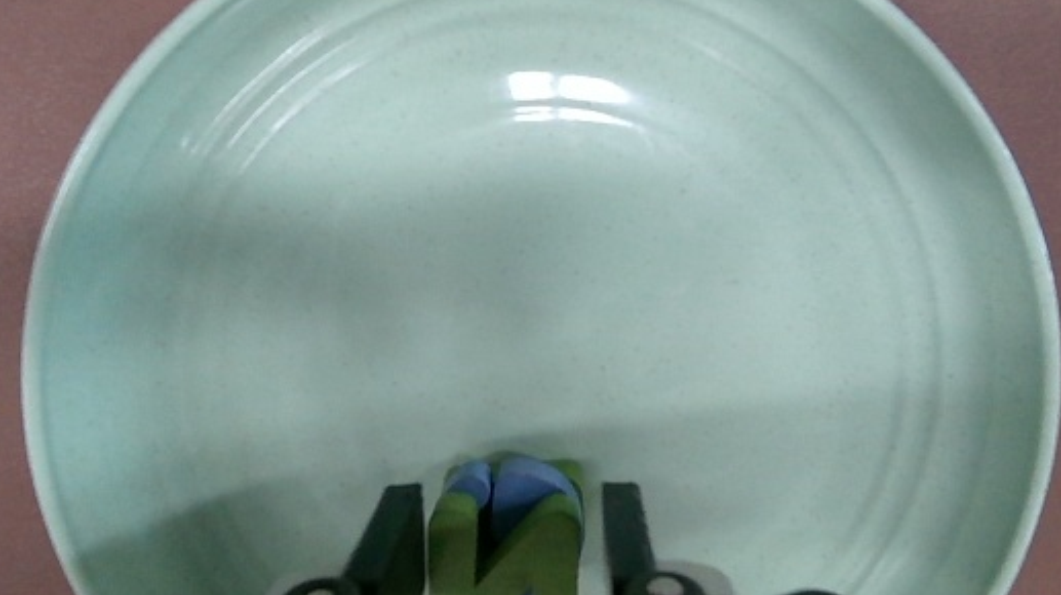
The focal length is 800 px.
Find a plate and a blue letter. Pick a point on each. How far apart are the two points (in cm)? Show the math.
Plate: pixel (538, 193), depth ~ 16.5 cm
Blue letter: pixel (512, 483), depth ~ 16.2 cm
Gap in the image plane ~ 5.9 cm
Depth gap = 16.5 - 16.2 = 0.3 cm
Distance = sqrt(gap in the image plane**2 + depth gap**2) = sqrt(5.9**2 + 0.3**2) = 5.9 cm
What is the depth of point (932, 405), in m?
0.166
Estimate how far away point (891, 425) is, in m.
0.170
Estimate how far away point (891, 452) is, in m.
0.170
